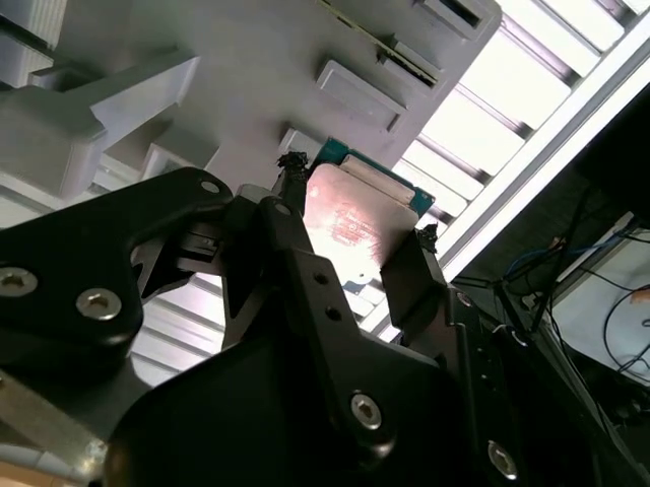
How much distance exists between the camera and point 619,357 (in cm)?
137.9

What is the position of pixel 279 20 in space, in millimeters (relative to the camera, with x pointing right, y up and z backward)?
(-25, 128, -231)

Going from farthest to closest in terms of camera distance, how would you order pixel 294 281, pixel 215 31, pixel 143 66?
1. pixel 215 31
2. pixel 143 66
3. pixel 294 281

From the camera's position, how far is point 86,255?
0.071 m

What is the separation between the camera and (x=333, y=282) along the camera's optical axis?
0.290ft

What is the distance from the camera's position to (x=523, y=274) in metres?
1.237

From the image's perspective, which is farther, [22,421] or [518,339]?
[518,339]

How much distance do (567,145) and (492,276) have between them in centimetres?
119.4

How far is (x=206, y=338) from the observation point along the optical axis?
14.98 inches

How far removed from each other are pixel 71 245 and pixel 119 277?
11mm

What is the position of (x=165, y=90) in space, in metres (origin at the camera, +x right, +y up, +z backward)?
(-0.086, 0.082, -0.219)

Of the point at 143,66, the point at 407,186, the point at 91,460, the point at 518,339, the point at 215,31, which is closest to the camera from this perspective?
the point at 91,460

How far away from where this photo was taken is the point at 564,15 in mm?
233

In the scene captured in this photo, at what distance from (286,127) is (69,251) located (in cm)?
21.0

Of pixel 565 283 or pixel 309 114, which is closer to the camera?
pixel 309 114

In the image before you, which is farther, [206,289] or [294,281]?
[206,289]

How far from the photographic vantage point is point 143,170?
0.240 meters

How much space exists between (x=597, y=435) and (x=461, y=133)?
0.221 m

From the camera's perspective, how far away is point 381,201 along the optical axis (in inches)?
5.49

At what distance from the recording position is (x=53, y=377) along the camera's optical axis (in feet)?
0.197

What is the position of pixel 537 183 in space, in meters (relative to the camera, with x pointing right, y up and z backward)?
(0.154, 0.042, -0.288)

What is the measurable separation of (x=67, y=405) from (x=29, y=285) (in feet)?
0.063

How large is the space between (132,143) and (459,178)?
0.753 feet
